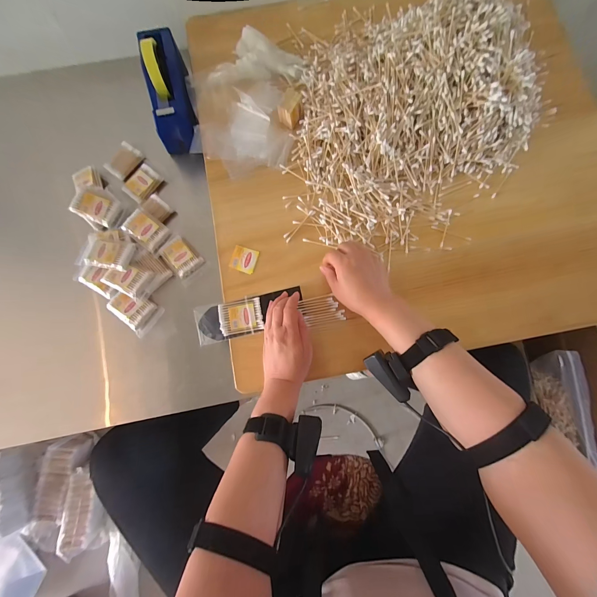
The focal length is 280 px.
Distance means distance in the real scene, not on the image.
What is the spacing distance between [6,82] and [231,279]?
0.79 meters

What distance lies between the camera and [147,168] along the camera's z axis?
0.57 m

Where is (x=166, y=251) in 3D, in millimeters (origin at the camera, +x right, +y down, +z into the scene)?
(-254, -90, 540)

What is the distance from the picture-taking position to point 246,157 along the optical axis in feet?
1.74

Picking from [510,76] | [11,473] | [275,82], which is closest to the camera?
[510,76]

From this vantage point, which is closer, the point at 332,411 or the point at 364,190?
the point at 364,190

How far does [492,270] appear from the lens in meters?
0.50

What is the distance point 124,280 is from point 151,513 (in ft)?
1.32

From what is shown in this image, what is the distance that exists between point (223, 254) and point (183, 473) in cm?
42.4

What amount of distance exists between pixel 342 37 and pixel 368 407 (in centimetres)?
96.1

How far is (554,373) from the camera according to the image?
0.61 metres

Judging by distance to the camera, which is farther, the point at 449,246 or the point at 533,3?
the point at 533,3

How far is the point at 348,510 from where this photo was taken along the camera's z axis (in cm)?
49.0

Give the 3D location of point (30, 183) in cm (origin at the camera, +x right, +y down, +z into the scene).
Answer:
(-73.8, -31.6, 77.5)

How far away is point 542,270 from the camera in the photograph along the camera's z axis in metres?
0.49

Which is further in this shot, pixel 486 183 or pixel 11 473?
pixel 11 473

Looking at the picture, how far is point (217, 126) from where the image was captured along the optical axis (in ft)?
1.76

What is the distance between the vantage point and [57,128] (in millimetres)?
775

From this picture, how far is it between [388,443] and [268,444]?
0.69m

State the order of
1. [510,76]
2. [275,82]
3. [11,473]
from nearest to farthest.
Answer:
1. [510,76]
2. [275,82]
3. [11,473]

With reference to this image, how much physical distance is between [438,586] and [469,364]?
0.832ft

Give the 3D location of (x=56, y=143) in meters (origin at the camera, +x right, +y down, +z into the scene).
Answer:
(-0.670, -0.431, 0.780)

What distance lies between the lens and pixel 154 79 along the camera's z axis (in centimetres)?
51.4
